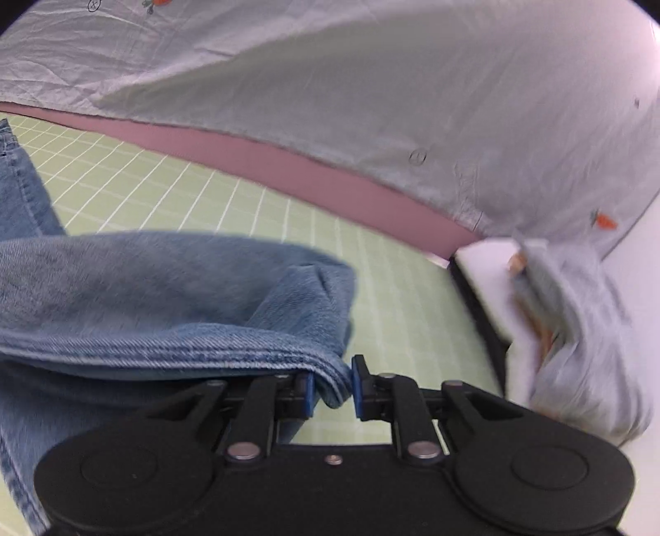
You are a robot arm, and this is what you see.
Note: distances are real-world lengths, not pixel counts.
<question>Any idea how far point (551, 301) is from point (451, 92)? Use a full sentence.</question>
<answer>Measured point to point, point (551, 301) and point (451, 92) are 11.8 in apart.</answer>
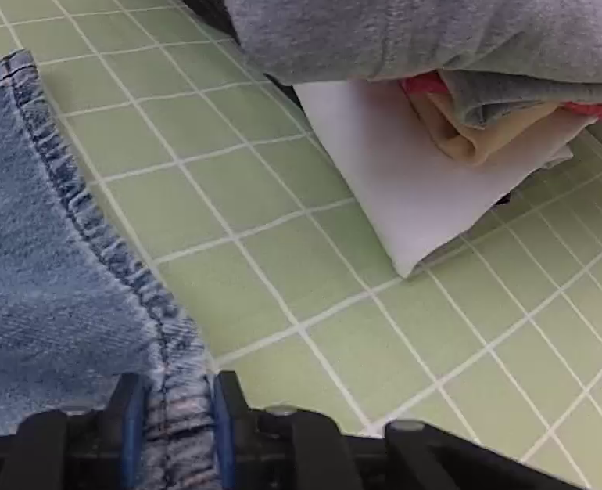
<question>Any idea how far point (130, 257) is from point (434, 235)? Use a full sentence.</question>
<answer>Measured point to point, point (130, 257) and point (434, 235) are 4.9 in apart.</answer>
